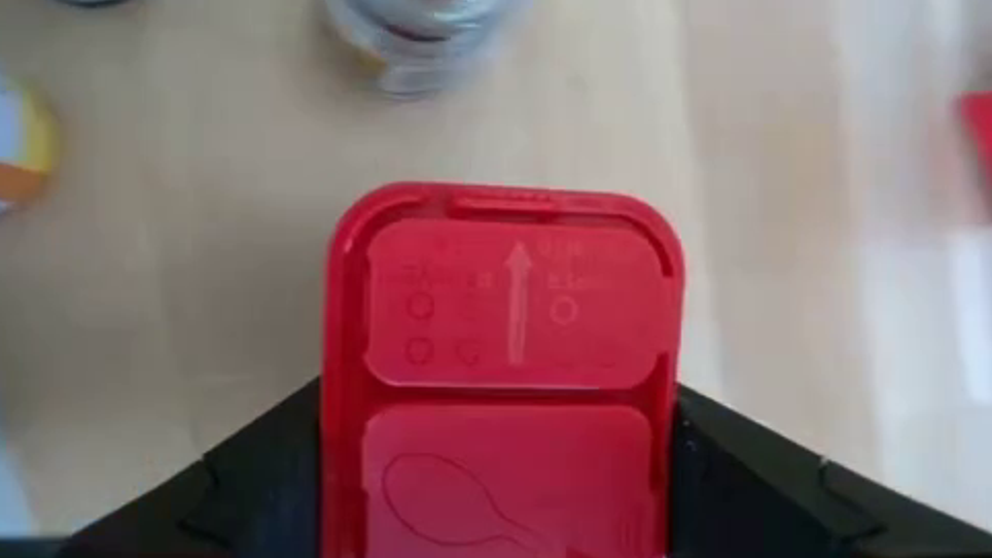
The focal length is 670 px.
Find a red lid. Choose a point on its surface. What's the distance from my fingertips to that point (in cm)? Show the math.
Where the fingertips would meet: at (494, 406), depth: about 10.9 cm
Red lid: at (505, 305), depth: about 8.3 cm
Ahead = object depth - fingertip depth = 8.3 - 10.9 = -2.6 cm
Right of the fingertips: about -0.1 cm
Down from the fingertips: about -1.7 cm
Straight-line distance = sqrt(ahead^2 + right^2 + down^2) = sqrt((-2.6)^2 + (-0.1)^2 + (-1.7)^2) = 3.1 cm
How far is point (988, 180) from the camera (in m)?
0.198
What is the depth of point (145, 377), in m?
0.157
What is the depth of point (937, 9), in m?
0.194
